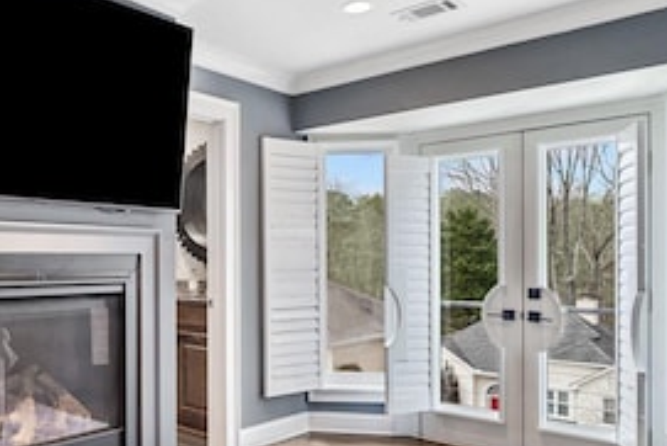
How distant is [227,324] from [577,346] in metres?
2.11

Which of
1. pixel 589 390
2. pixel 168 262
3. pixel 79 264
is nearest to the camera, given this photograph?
pixel 79 264

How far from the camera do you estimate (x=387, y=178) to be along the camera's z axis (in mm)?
4833

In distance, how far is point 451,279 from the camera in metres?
4.91

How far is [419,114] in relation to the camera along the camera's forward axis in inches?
177

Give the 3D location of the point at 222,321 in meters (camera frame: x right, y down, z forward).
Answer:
(-0.71, 0.62, 4.08)

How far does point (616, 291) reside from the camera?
14.4 feet

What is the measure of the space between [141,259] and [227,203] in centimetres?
126

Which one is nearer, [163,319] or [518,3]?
[163,319]

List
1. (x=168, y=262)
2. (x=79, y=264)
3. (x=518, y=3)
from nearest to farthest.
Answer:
(x=79, y=264)
(x=168, y=262)
(x=518, y=3)

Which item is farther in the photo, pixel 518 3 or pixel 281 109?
pixel 281 109

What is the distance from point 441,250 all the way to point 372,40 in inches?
61.6

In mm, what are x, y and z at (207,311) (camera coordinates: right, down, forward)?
(-837, 583, 4246)

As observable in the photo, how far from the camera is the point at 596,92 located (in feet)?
13.6

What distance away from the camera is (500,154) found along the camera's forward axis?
4.76 meters

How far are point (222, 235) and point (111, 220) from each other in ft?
4.47

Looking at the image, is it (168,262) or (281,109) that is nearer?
(168,262)

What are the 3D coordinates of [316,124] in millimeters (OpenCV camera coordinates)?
(-172, -670, 4745)

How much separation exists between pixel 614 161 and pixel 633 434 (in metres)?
1.55

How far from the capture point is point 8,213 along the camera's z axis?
2.33m

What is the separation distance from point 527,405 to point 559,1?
2.39m

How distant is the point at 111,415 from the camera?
2803 millimetres

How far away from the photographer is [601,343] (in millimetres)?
4457
